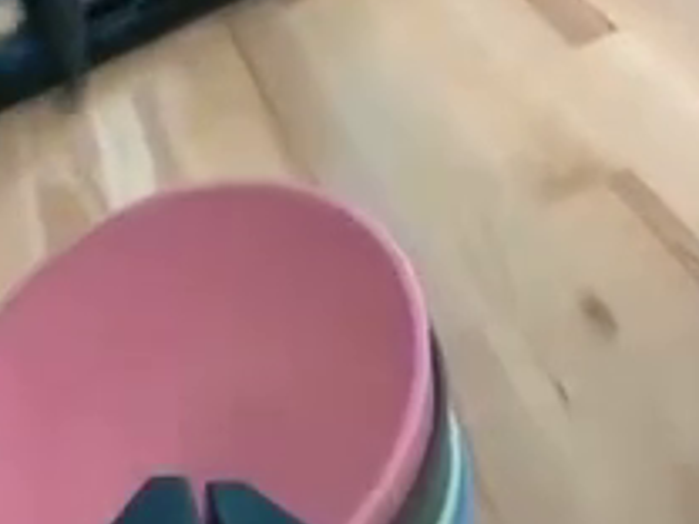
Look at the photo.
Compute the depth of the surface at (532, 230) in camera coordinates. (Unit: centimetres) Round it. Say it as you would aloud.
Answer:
Forty-nine centimetres.
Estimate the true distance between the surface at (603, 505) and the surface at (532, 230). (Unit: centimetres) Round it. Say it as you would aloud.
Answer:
Fourteen centimetres.
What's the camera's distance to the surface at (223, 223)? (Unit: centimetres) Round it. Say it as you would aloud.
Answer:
Thirty-four centimetres.
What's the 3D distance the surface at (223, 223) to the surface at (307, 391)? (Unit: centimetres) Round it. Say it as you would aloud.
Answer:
Six centimetres.
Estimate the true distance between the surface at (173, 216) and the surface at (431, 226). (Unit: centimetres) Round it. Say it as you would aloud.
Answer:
Eighteen centimetres.
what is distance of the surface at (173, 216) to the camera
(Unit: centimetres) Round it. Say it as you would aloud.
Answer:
Thirty-five centimetres.
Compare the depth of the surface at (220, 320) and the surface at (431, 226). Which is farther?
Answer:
The surface at (431, 226).
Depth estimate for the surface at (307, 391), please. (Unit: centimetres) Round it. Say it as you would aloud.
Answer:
Thirty-four centimetres.
